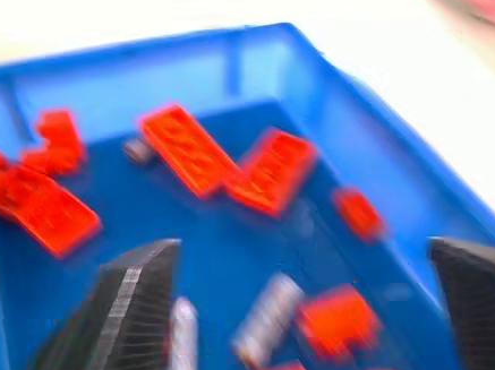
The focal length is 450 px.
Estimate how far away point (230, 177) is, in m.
0.245
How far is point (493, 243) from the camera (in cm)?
19.1
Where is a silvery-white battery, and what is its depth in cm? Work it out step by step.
Location: (258, 336)
Edge pixels: (251, 310), (286, 331)
Size in pixels = sqrt((286 - 251)^2 + (331 - 310)^2) = 41 px
Real size: about 1.9 cm
Depth = focal length * real size / size in pixels = 450 * 1.9 / 41 = 20.9 cm
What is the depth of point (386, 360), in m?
0.193
